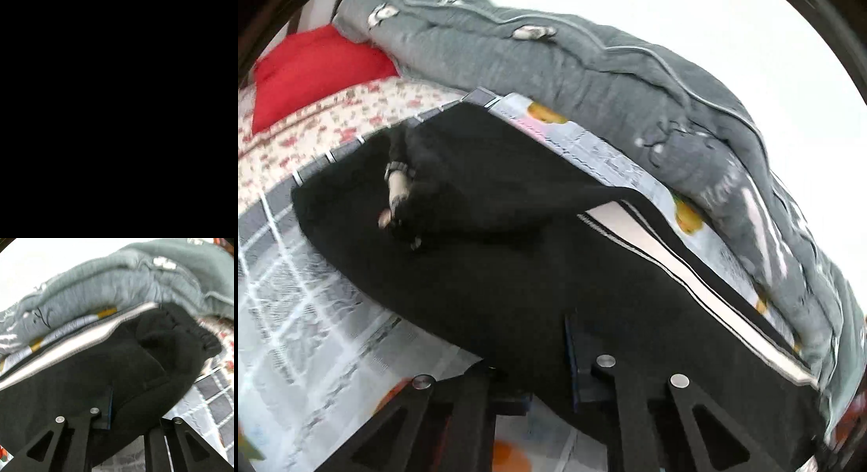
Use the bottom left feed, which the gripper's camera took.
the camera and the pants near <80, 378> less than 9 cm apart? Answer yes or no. no
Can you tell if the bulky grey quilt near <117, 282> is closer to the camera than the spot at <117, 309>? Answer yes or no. yes
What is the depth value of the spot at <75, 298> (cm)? 23.2 cm
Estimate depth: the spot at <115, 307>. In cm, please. 28.1 cm
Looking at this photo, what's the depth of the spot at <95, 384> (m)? 0.135 m
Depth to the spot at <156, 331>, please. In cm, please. 14.6 cm
